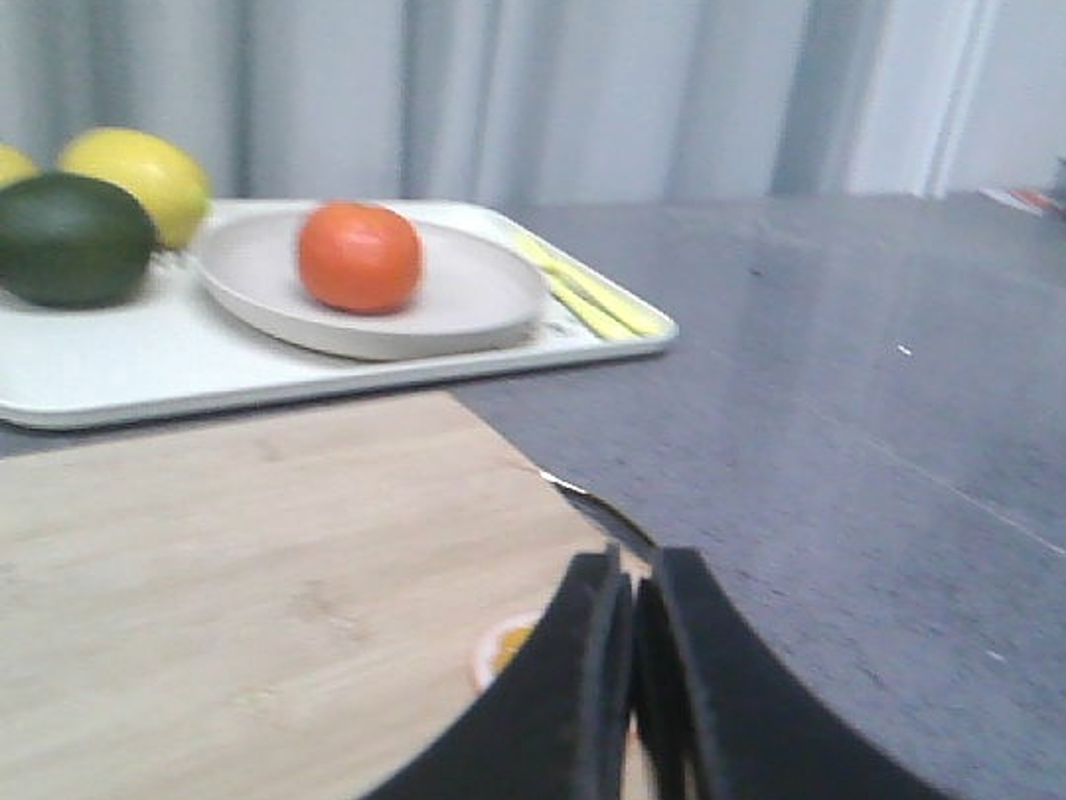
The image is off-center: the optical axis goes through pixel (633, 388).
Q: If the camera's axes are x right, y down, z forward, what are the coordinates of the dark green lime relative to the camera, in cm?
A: (-27.0, -7.4, 47.2)
